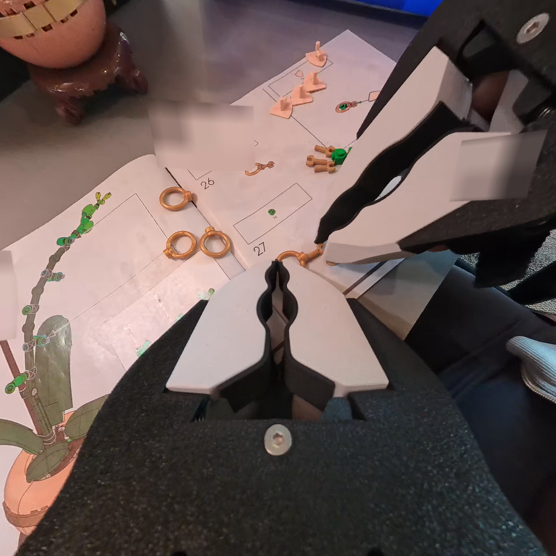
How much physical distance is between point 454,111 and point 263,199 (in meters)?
0.11

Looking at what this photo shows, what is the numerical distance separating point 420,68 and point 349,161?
1.60 inches

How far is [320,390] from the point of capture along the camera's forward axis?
67 mm

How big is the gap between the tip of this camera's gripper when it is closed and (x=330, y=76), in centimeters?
16.5

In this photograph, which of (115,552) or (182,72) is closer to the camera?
(115,552)

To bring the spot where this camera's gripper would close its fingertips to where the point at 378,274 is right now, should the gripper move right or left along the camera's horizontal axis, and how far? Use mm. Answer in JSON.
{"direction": "right", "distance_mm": 60}

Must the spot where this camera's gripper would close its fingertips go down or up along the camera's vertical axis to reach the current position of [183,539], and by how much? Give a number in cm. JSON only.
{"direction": "down", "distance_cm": 5.1}

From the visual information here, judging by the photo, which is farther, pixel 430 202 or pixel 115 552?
pixel 430 202

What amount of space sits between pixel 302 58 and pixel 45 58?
183 millimetres

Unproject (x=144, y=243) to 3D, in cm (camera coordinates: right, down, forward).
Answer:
(-9.0, -2.4, 15.7)

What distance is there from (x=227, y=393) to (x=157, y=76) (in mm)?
262

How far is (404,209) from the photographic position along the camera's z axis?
9.0 cm

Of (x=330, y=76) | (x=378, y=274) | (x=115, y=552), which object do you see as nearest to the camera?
(x=115, y=552)

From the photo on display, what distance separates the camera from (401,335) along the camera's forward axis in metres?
0.13

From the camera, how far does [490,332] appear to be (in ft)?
0.74

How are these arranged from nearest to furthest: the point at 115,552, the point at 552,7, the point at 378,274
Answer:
the point at 115,552, the point at 552,7, the point at 378,274

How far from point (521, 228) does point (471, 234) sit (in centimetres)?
1.0

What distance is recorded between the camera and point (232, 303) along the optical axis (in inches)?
3.72

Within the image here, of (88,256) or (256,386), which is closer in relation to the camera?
(256,386)

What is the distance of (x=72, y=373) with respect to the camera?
13.7 centimetres

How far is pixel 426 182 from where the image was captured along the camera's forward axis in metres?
0.08

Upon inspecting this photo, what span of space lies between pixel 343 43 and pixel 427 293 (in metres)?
0.22

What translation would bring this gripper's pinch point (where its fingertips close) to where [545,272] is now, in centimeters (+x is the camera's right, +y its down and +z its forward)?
(36.4, 0.1, 17.3)

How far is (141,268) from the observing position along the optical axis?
0.15 metres

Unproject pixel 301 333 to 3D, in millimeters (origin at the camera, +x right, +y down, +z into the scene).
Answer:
(8, 19, 80)

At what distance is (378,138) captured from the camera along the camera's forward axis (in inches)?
4.11

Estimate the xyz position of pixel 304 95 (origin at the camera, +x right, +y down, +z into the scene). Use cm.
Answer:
(2.1, -14.2, 18.2)
